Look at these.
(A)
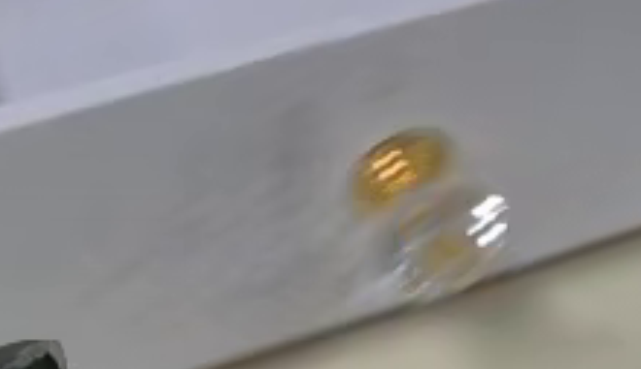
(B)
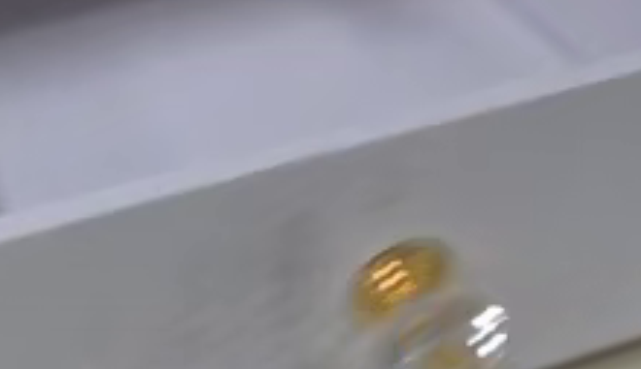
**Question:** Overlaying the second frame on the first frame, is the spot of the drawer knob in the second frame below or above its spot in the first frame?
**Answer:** Below

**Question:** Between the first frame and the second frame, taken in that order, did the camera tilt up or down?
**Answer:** Up

